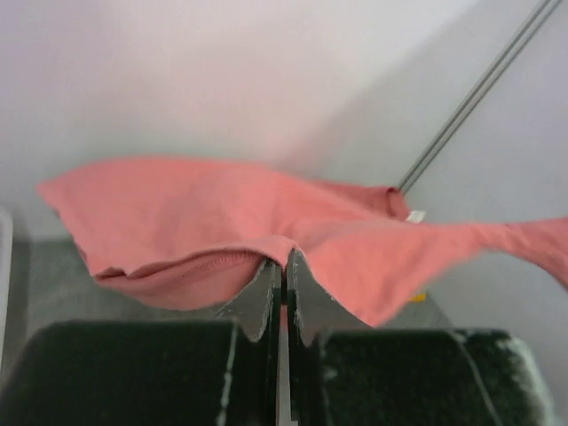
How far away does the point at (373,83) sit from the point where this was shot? 0.716 m
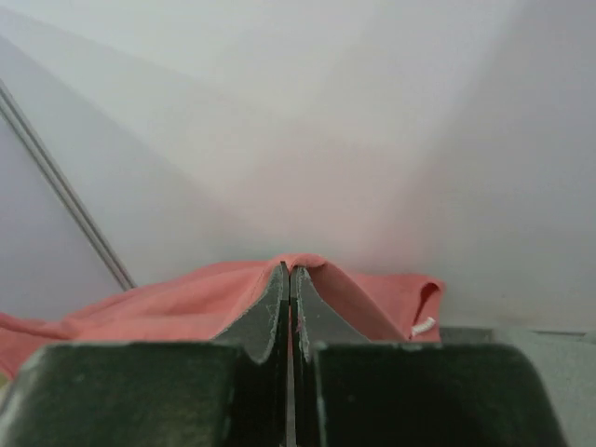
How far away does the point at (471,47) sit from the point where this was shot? 0.502 m
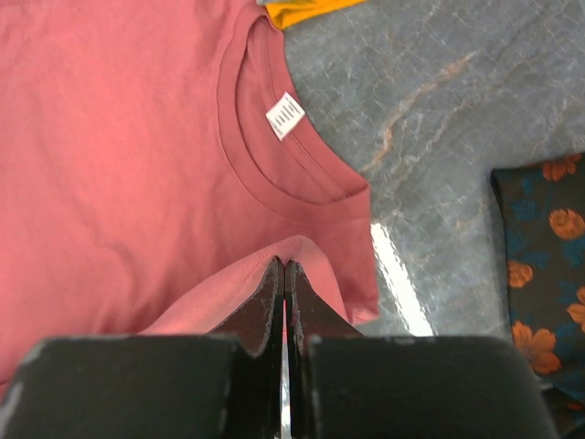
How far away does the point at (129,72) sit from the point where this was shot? 0.341 m
